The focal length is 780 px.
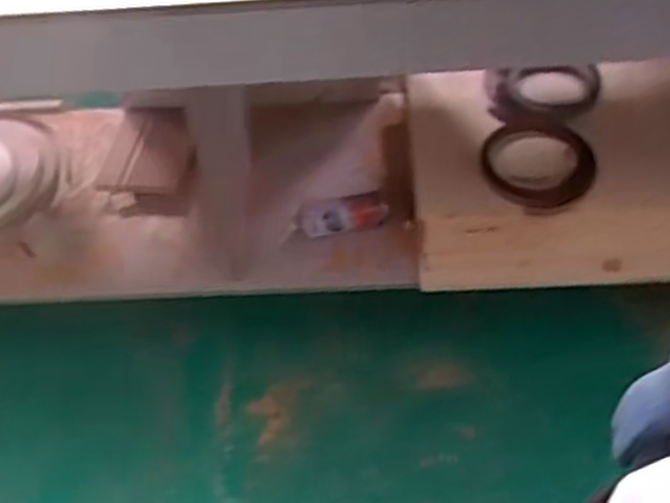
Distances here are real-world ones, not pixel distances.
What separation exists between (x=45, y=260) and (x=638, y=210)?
3.614 feet

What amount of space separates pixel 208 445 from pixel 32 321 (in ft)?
1.536

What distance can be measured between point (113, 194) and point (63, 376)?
1.355 feet

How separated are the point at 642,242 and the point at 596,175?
153mm

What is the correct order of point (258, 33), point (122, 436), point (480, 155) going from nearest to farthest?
point (258, 33), point (480, 155), point (122, 436)

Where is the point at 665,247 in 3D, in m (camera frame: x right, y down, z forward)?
(0.595, -0.007, 1.417)

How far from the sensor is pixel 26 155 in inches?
64.91

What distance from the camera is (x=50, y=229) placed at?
5.066 ft

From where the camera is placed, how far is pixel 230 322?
5.771 ft

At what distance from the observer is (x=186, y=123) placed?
1.715 meters

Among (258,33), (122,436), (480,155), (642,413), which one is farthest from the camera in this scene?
(122,436)

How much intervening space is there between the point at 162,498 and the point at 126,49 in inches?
38.88

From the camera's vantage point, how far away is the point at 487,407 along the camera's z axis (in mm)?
1523

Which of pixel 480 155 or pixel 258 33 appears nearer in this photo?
pixel 258 33

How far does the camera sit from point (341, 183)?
1.685m

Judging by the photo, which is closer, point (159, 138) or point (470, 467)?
point (470, 467)

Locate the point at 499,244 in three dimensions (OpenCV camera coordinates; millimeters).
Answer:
(297, -13, 1415)

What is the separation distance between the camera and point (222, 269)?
4.873 feet

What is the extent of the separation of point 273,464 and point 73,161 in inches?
29.71

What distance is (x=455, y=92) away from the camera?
1534mm

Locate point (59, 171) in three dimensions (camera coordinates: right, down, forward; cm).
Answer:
(-57.4, -16.7, 162.4)

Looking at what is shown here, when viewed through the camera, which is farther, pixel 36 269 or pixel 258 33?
pixel 36 269

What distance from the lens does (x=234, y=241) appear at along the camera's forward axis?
4.994 feet
